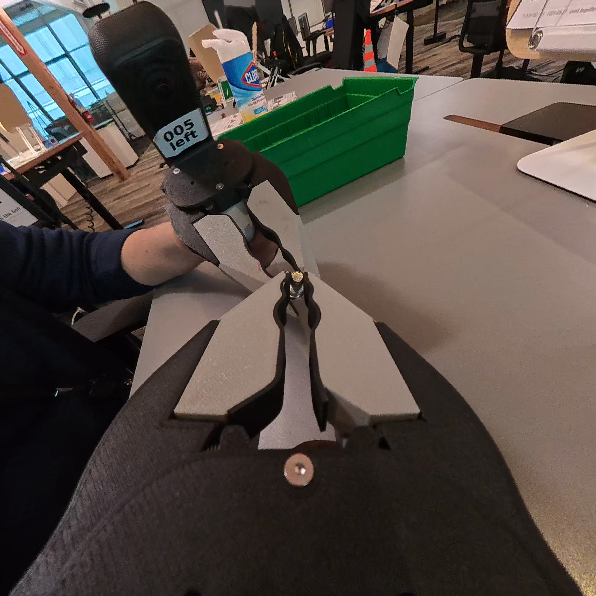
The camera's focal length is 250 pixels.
In the depth comparison of the bolt near (296, 285) and the green bin near (338, 135), the closer one is the bolt.
Between pixel (76, 419) and the spray bottle near (245, 83), the one that lies farther from the camera is the spray bottle near (245, 83).
Pixel (560, 167) lies at roughly 11 inches from the camera.
Seen from the camera, pixel (588, 493) lies at a depth of 5 inches.
Measured from the camera, pixel (573, 469) is 5 inches away.
In camera coordinates, pixel (458, 133) has a depth of 17 inches.
